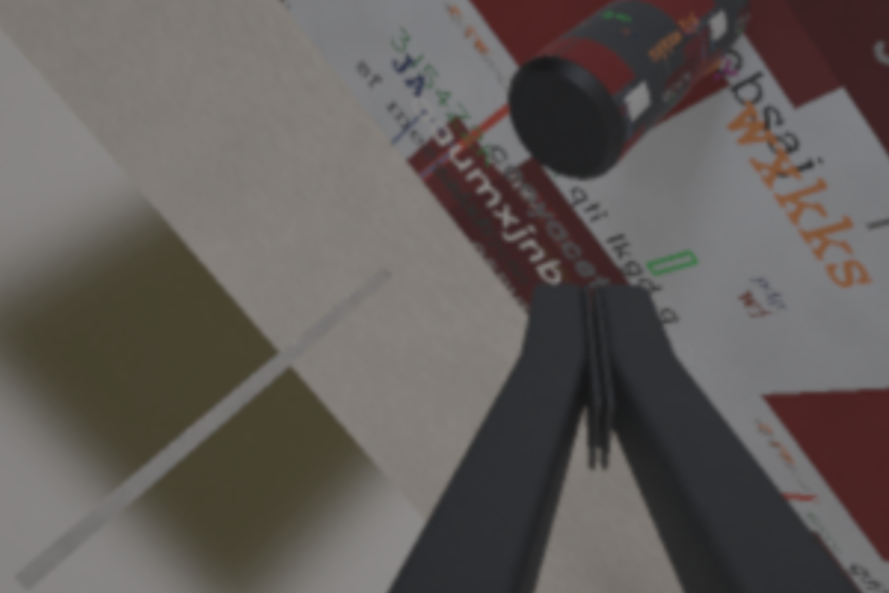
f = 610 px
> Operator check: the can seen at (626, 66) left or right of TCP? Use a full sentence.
Compared with the jaws, the can seen at (626, 66) is off to the right.
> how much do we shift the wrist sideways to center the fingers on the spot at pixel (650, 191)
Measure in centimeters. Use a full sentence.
Measured sideways from the fingers, the position of the spot at pixel (650, 191) is 6.4 centimeters right.
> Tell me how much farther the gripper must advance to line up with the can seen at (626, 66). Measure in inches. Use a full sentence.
For the fingertips to be even with the can seen at (626, 66), the arm must advance 5.1 inches.
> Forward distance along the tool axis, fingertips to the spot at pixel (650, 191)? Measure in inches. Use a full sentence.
The forward distance from the fingertips along the gripper's axis to the spot at pixel (650, 191) is 10.5 inches.
